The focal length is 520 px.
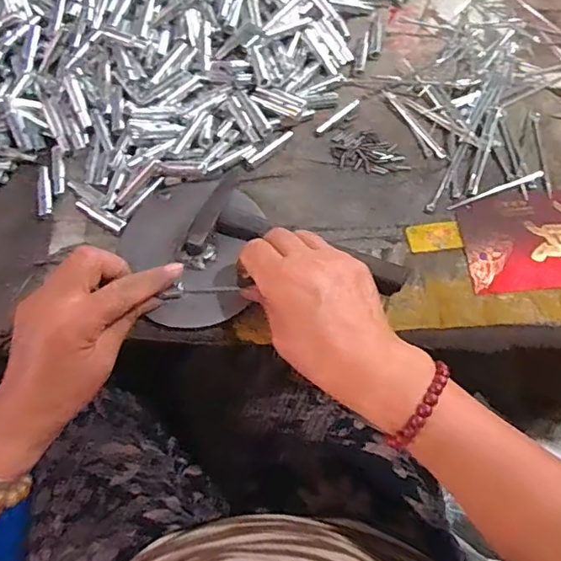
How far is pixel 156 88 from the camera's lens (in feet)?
1.53

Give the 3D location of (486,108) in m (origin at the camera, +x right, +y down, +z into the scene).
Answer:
(0.191, -0.160, 0.464)

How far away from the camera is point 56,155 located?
0.47m

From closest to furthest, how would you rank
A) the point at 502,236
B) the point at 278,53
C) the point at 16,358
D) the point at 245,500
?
the point at 16,358 < the point at 502,236 < the point at 278,53 < the point at 245,500

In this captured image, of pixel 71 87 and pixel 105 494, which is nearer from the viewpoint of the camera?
pixel 71 87

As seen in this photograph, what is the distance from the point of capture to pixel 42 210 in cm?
44.9

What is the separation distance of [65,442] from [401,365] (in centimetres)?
39.6

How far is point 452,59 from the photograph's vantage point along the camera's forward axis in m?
0.49

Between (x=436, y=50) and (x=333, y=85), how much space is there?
115 millimetres

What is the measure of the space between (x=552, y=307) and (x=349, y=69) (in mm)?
285

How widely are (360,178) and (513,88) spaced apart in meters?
0.17

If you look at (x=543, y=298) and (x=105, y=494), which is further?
(x=105, y=494)

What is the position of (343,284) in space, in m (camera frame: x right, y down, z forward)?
(0.043, 0.001, 0.351)

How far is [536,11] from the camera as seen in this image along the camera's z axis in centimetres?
50.6

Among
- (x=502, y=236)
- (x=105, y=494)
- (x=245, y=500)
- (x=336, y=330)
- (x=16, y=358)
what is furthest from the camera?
(x=245, y=500)

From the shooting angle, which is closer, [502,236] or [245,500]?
[502,236]

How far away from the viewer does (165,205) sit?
0.45 metres

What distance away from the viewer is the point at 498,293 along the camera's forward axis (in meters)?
0.42

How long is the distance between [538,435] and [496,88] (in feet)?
2.04

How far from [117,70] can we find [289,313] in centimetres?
30.5

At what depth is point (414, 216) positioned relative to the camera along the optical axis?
44.3cm

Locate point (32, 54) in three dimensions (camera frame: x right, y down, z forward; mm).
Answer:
(-245, -225, 499)

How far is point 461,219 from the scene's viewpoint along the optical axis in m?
0.44
